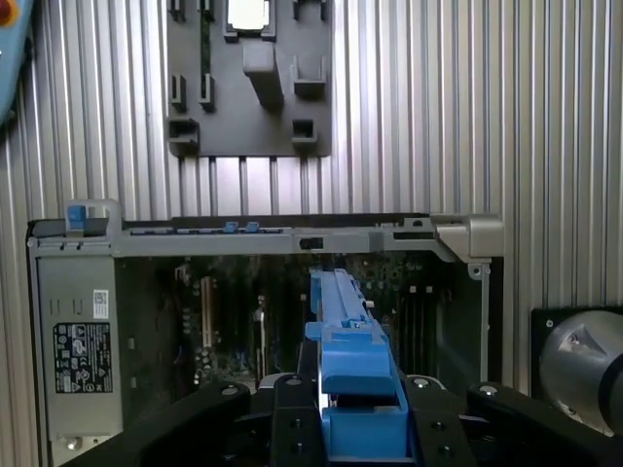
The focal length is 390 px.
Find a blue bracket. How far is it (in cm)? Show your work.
Location: (357, 365)
Opposite edges: (321, 371), (392, 359)
Size in the image = √((392 − 321)² + (371 − 359)²) = 72 px
Real size ≈ 2.1 cm
Distance = focal length × real size / size in the image = 390 × 2.1 / 72 = 11.4 cm
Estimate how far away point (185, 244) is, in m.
0.33
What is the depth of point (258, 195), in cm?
49.5
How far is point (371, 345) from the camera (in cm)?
12.0
